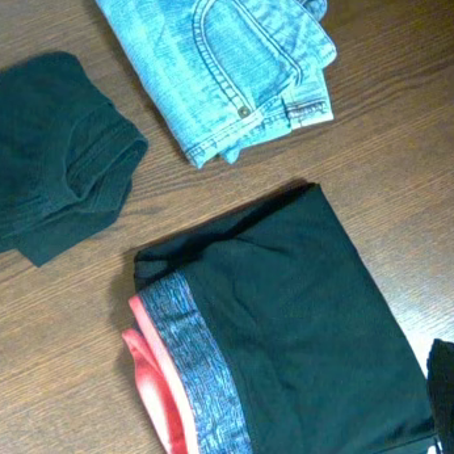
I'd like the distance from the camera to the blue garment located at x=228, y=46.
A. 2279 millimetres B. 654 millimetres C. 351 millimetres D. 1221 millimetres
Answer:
C.
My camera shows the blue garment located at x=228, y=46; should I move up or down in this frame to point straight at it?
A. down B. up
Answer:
B.
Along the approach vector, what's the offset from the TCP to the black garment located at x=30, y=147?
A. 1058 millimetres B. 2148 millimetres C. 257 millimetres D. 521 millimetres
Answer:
C.
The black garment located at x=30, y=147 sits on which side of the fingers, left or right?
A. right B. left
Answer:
B.
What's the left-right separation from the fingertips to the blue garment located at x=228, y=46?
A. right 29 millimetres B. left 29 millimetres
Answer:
A.
